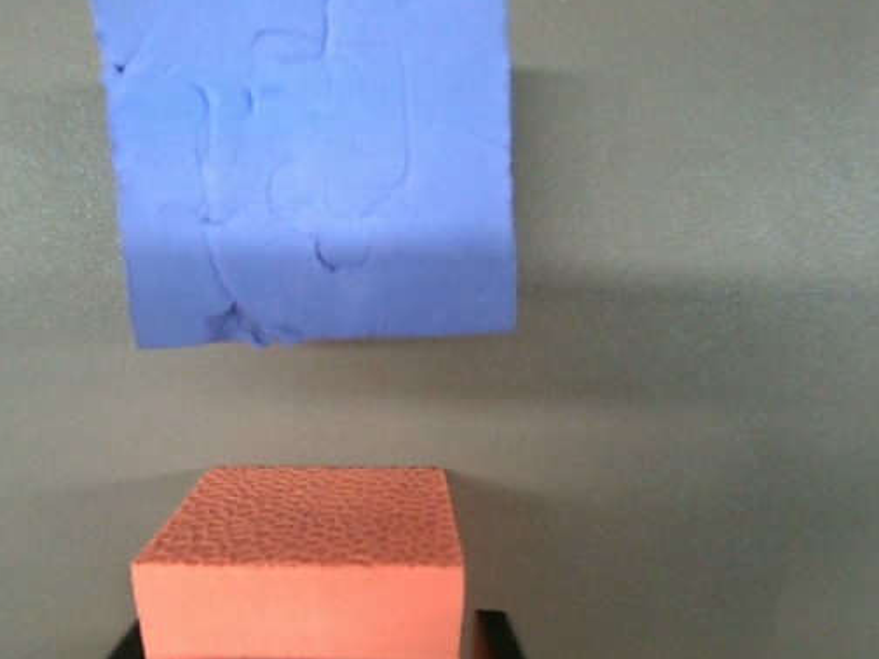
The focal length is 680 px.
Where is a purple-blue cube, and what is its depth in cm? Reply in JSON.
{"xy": [311, 157], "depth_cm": 10.2}
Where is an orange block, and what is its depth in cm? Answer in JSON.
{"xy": [302, 628], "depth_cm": 12.1}
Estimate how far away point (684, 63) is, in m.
0.152
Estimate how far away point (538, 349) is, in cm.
16.6
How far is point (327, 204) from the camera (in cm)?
10.3
